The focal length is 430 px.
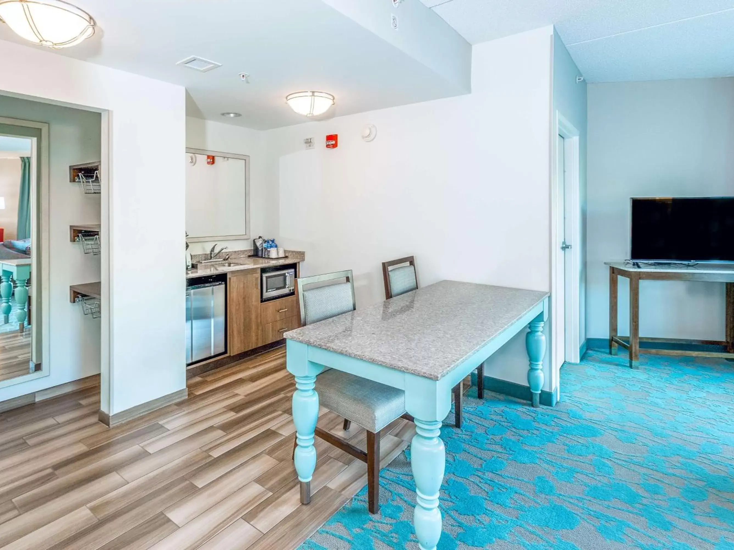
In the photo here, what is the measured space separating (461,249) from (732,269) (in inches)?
93.5

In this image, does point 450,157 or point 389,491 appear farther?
point 450,157

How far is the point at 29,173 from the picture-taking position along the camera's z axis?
2917 mm

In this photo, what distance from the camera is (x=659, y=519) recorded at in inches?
70.3

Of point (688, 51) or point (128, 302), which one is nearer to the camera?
point (128, 302)

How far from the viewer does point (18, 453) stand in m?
2.31

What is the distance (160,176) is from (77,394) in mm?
1708

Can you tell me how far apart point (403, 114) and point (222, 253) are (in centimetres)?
219

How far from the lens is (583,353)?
3.94 meters

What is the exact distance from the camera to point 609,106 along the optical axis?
3.99 meters

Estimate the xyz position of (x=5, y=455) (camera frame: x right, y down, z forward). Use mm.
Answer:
(-1930, 962, 2299)

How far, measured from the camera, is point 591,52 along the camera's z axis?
10.5 feet

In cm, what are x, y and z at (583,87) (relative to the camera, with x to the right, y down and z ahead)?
(194, -168, 385)

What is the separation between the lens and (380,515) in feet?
5.98

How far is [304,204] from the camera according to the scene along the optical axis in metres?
4.23

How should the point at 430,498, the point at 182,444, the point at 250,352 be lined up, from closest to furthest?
the point at 430,498
the point at 182,444
the point at 250,352

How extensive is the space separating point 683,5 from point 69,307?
4450 mm

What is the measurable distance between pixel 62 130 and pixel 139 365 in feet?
5.85

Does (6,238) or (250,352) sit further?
(250,352)

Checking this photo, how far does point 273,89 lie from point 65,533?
107 inches

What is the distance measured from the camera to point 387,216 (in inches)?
142

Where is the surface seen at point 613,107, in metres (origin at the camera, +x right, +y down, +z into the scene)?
(2.29, -1.55, 3.98)

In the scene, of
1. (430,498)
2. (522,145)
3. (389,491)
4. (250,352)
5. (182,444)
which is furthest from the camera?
(250,352)
